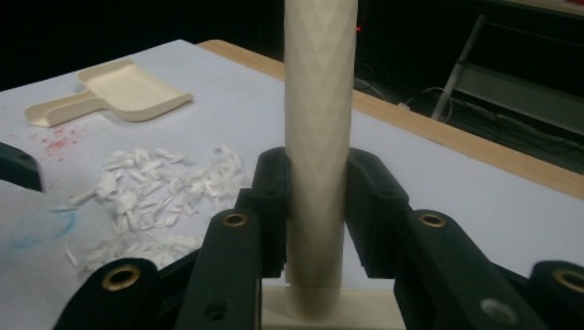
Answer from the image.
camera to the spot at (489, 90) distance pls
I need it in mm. 1406
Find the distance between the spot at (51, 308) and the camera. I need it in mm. 222
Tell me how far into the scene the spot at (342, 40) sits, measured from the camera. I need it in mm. 84
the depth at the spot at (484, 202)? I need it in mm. 333
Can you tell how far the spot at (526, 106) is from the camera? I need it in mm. 1339
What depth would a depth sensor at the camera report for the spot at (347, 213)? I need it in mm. 95
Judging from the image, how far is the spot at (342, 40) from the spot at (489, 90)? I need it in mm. 1643
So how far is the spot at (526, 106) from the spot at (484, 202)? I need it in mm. 1349
